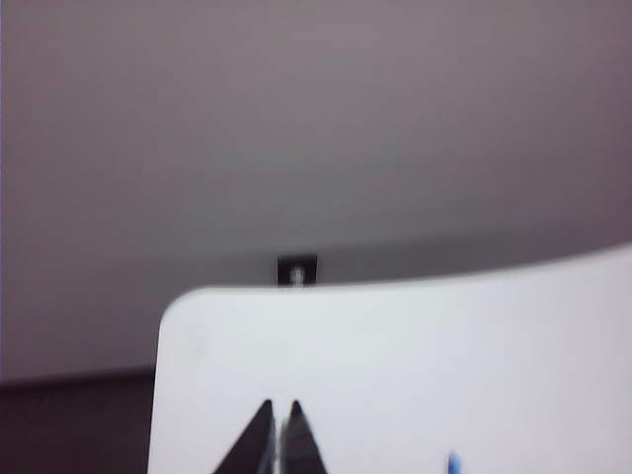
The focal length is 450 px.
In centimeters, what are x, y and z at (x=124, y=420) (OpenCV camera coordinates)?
(-49.4, 45.1, 111.8)

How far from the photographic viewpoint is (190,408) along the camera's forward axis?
411 mm

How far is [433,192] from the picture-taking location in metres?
0.886

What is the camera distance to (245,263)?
0.934 m

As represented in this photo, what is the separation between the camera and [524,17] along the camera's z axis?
2.216 ft

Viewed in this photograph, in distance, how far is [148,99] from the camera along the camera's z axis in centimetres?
67.7

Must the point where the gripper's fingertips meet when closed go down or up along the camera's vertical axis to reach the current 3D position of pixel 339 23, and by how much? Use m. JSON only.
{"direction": "up", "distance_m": 0.340}

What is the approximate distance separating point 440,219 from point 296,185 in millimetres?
323

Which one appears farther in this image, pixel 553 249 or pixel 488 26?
pixel 553 249

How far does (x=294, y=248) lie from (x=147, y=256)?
0.290 m

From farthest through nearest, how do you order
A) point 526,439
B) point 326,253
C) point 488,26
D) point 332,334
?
point 326,253 > point 488,26 > point 332,334 > point 526,439

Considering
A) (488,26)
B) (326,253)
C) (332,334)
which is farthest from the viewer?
(326,253)

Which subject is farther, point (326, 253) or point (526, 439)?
point (326, 253)

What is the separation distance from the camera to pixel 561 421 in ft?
1.401

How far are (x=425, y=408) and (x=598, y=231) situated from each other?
0.864m

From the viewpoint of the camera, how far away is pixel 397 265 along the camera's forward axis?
101.4cm

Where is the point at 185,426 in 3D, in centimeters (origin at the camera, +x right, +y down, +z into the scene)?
(-12.3, 16.6, 39.7)

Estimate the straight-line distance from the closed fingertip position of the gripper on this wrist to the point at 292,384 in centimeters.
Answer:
35.8

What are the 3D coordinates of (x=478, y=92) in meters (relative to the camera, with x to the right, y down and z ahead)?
(0.257, -0.244, 0.751)

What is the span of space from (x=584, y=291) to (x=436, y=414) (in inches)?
10.45

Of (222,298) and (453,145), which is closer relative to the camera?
(222,298)

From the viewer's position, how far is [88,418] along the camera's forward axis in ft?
3.649

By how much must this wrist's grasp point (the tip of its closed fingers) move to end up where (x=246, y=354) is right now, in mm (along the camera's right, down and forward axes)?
(-70, 80, 362)

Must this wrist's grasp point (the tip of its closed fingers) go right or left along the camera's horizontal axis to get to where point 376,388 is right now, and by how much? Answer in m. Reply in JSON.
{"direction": "right", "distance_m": 0.060}

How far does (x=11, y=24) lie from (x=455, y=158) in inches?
28.18

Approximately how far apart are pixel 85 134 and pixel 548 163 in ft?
2.735

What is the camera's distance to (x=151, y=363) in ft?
3.621
